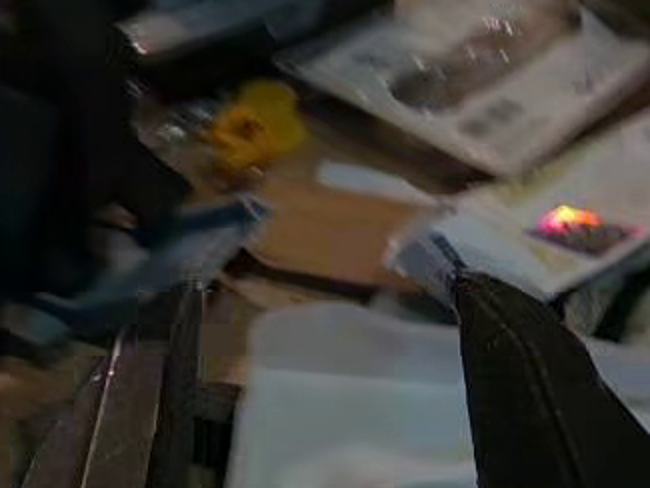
the point at (477, 133) vs the point at (101, 145), which is further away
Answer:
the point at (477, 133)
Give the depth of the point at (317, 51) relative to the camera. A rough figure will do. Don't use digits.
Answer:
thirty centimetres
I'd like to know which is nearer the camera: the point at (415, 487) or the point at (579, 283).
Answer:
the point at (415, 487)
What's the distance from my viewpoint to the point at (253, 63)? A rough figure will do. Don't use digits.
Answer:
twenty-nine centimetres
